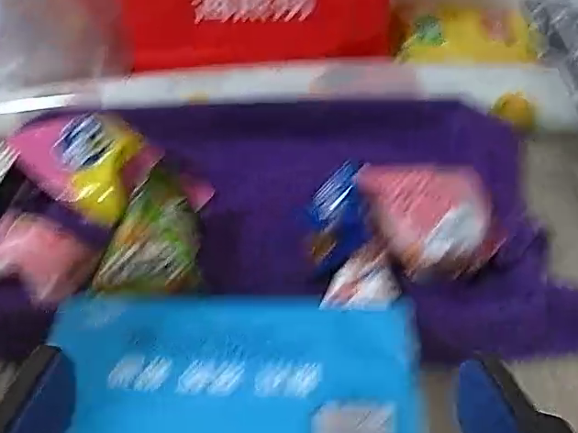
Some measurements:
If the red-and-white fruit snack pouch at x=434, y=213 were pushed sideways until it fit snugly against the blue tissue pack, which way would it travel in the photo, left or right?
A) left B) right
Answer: A) left
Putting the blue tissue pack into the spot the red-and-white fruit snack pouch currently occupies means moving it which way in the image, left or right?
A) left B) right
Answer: B) right
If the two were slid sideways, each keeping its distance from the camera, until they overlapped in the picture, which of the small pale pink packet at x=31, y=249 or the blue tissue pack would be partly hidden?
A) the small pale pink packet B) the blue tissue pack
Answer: A) the small pale pink packet
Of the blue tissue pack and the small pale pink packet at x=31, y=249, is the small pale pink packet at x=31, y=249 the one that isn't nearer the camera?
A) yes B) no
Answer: A) yes
